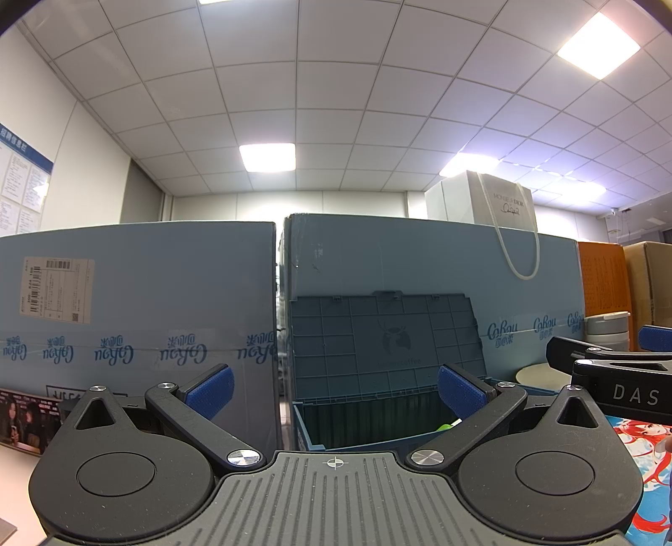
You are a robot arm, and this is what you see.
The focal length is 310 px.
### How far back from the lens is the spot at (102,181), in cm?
223.0 centimeters.

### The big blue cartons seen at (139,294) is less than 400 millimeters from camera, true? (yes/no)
Yes.

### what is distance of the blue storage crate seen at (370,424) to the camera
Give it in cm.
26.4 centimeters.

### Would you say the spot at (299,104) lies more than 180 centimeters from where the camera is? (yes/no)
Yes.

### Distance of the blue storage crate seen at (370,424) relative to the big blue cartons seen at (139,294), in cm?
26.7 centimeters.

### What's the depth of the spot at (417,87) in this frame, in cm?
204.9 centimeters.

